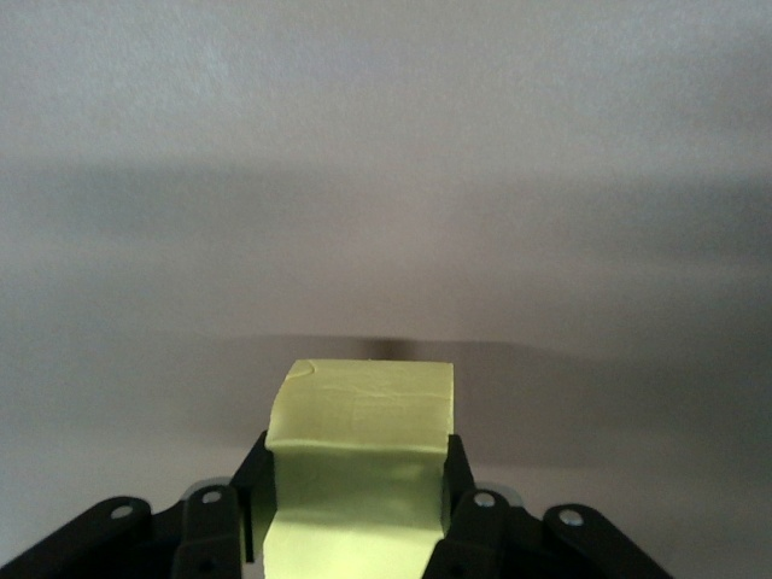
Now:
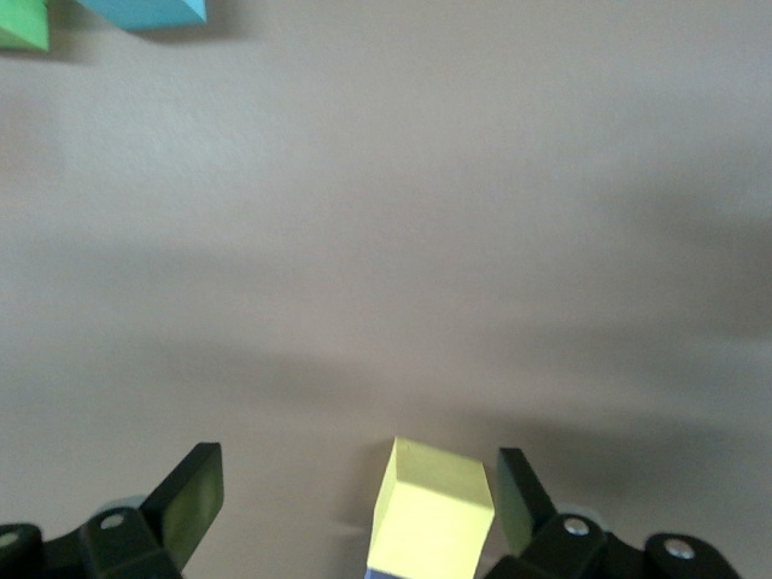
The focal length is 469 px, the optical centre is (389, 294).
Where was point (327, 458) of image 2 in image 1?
hidden
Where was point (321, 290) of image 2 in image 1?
[250, 219]
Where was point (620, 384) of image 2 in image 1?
[714, 301]
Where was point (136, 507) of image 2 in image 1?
on the gripper
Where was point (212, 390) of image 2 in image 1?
[141, 374]
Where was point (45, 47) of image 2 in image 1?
out of view
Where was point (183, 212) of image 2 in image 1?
[26, 131]
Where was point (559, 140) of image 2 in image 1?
out of view
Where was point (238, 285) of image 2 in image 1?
[134, 229]
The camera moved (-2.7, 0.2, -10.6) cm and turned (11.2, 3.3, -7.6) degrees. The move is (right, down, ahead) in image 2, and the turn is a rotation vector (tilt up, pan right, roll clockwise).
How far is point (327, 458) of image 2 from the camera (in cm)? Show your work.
Match in image 1: hidden, so can't triangulate
Depth ≈ 33.6 cm
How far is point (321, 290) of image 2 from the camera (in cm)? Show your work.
Match in image 1: (250, 219)
Lens distortion: small
Without the rotation = (250, 219) rotated by (-11.2, -3.3, 7.6) degrees = (228, 291)
Parallax in x = 228 - 321 = -93 px
Pixels from centre = 228 - 389 = -161 px
Depth = (focal length × move right - pixels from centre × move ahead) / parallax = (469 × (-2.7) - (-161) × (-10.6)) / (-93) = (-1266.3 - 1706.6) / (-93) = -2972.9 / (-93) = 32.0 cm
